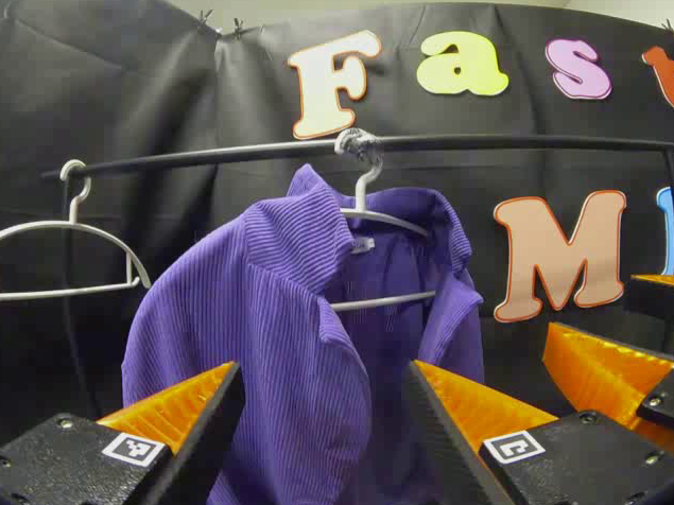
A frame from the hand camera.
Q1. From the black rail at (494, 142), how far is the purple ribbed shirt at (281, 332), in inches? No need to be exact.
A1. approximately 11 in

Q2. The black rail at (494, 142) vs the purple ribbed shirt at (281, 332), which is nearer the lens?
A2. the purple ribbed shirt

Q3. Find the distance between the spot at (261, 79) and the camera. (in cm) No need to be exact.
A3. approximately 84 cm

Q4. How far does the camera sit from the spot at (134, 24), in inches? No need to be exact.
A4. approximately 21 in

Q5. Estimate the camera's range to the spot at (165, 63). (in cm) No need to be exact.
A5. approximately 66 cm

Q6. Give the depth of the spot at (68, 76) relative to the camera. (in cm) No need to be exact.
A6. approximately 39 cm

